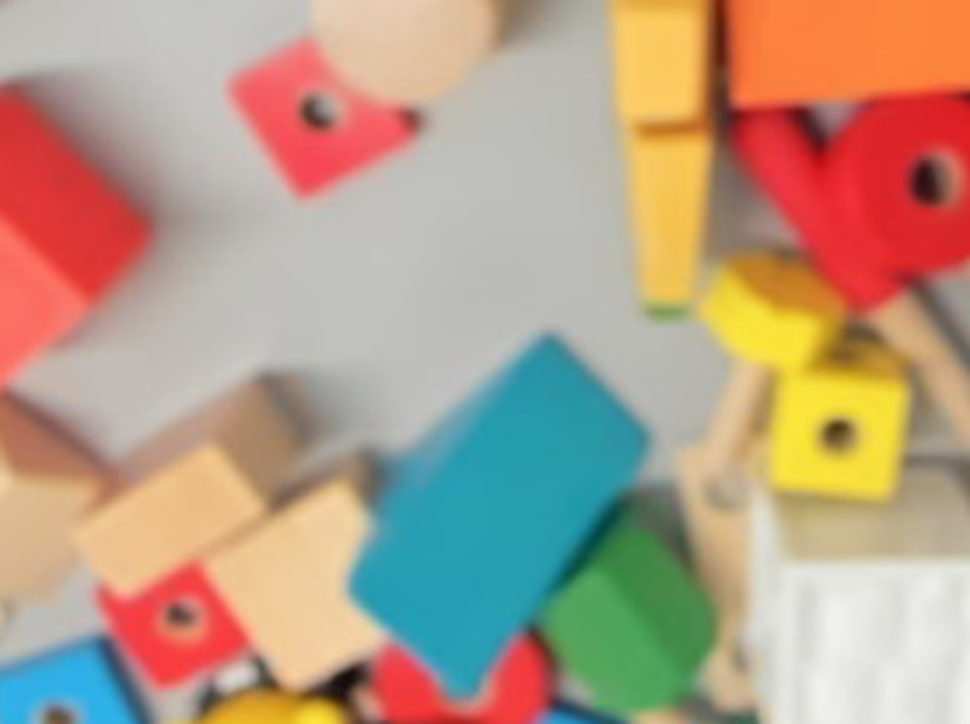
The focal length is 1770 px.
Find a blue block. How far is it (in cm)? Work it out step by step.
Location: (485, 515)
Opposite edges: (393, 633), (596, 378)
Span in pixels = sqrt((596 - 393)^2 + (633 - 378)^2) = 326 px
Real span ≈ 8.5 cm
Distance = focal length * real span / span in pixels = 1770 * 8.5 / 326 = 46.2 cm
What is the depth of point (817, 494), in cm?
46.5
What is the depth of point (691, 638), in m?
0.466
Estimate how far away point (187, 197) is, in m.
0.465
